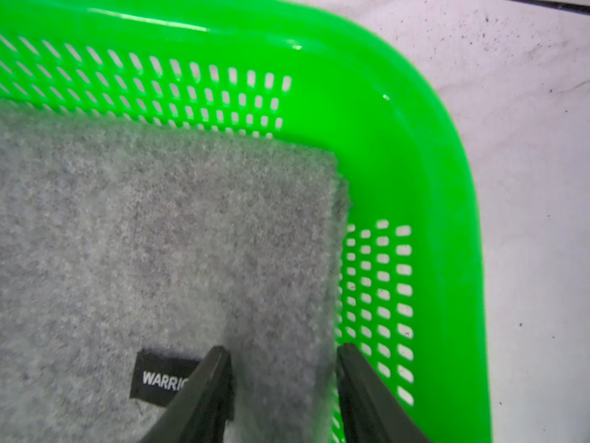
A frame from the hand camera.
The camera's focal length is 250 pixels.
**Question:** Is distance camera to point column 291, row 69 smaller than 180mm? True or false?
**Answer:** True.

**Question:** Would you say point column 102, row 301 or point column 349, row 360 is farther from the camera?
**Answer:** Point column 102, row 301.

**Question:** Along the viewing direction, how far away is point column 413, row 291?
**Answer:** Approximately 104mm.

**Question:** Give me the direct distance from point column 349, row 360 to point column 422, row 325.
**Answer:** Approximately 33mm.

**Question:** distance from camera to point column 495, row 159?
**Answer:** Approximately 208mm.

**Question:** Distance of point column 422, row 325 from camera < 40mm? True or false?
**Answer:** False.

